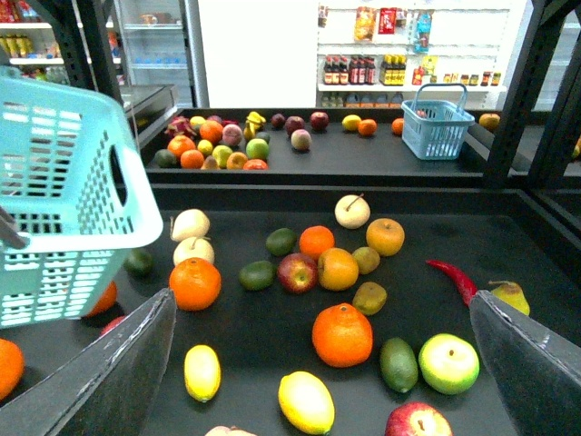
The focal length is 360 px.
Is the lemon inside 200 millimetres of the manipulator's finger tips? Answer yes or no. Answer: No
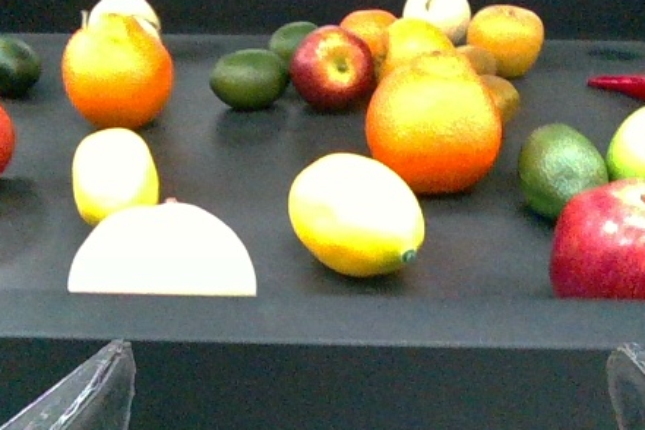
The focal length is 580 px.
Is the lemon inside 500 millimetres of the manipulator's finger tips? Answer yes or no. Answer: Yes
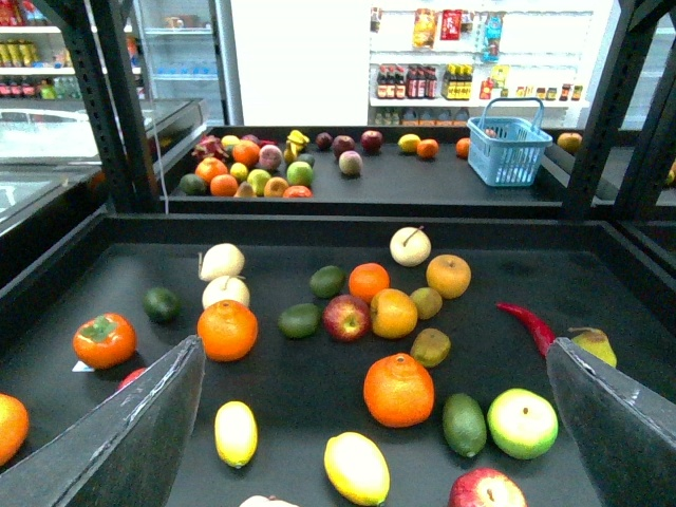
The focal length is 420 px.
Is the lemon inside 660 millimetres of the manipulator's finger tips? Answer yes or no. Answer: Yes
